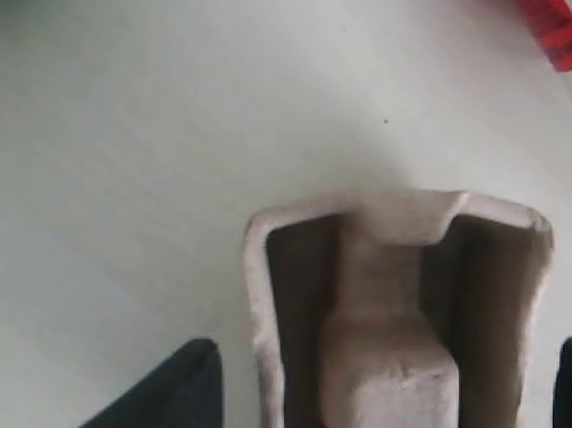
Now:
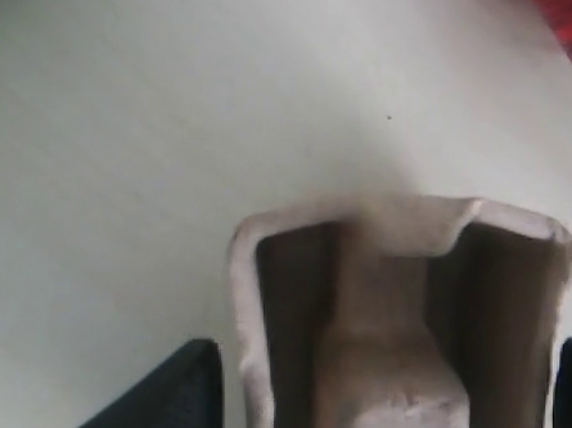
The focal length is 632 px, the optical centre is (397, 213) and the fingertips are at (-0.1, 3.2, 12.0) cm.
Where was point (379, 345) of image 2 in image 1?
[377, 325]
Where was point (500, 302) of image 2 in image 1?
[487, 287]
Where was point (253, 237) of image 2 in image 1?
[264, 228]
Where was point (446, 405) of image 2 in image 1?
[438, 376]
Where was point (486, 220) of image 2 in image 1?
[472, 211]
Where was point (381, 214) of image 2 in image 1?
[378, 207]
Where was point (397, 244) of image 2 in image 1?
[393, 235]
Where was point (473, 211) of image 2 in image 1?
[461, 203]
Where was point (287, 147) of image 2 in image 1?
[290, 149]
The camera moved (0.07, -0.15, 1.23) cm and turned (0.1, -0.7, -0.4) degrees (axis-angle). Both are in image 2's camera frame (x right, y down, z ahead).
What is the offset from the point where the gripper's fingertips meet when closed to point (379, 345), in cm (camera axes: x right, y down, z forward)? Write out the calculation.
In image 1: (377, 325)
Lens distortion: small
Without the rotation = (377, 325) rotated by (-0.1, 0.7, 0.4) degrees = (384, 326)
Disparity in y = 326 − 345 = -19 px
Pixels from centre = 326 − 213 = 113 px
Depth = (focal length × move down − pixels from centre × move ahead) ÷ disparity = (632 × (-0.15) − 113 × 1.23) ÷ (-19) = (-94.8 − 138.99) ÷ (-19) = -233.79 ÷ (-19) = 12.3 cm
Right of the camera = (x − centre x) × depth ÷ focal length = (379 − 397) × 12.3 ÷ 632 = -0.4 cm
Down from the camera = (y − centre y) × depth ÷ focal length = (345 − 213) × 12.3 ÷ 632 = 2.6 cm
Offset = (right, down, depth) − fingertips = (-0.4, 2.6, 12.3) − (-0.1, 3.2, 12.0) = (-0.3, -0.6, 0.3) cm
Between the fingers? yes
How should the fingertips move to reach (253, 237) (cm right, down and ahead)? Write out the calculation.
In image 1: (264, 228)
Lens distortion: small
Without the rotation = (264, 228) rotated by (-0.1, 0.7, 0.4) degrees = (272, 228)
Disparity in x = 272 − 253 = 19 px
Pixels from centre = 272 − 397 = -125 px
Depth = (focal length × move right − pixels from centre × move ahead) ÷ disparity = (632 × 0.07 − (-125) × 1.23) ÷ 19 = (44.24 − (-153.75)) ÷ 19 = 197.99 ÷ 19 = 10.4 cm
Right of the camera = (x − centre x) × depth ÷ focal length = (253 − 397) × 10.4 ÷ 632 = -2.4 cm
Down from the camera = (y − centre y) × depth ÷ focal length = (237 − 213) × 10.4 ÷ 632 = 0.4 cm
Offset = (right, down, depth) − fingertips = (-2.4, 0.4, 10.4) − (-0.1, 3.2, 12.0) = (-2.3, -2.8, -1.6) cm
Between the fingers? no
